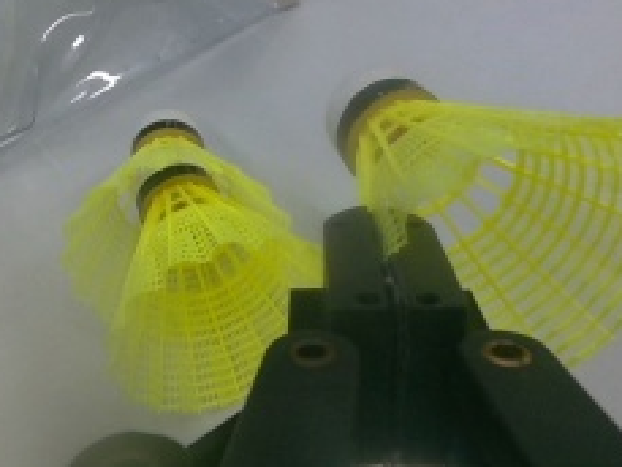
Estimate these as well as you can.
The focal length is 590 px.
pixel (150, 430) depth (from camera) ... 176 mm
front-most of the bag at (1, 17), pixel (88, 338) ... Pixel (88, 338)
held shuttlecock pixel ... (533, 213)
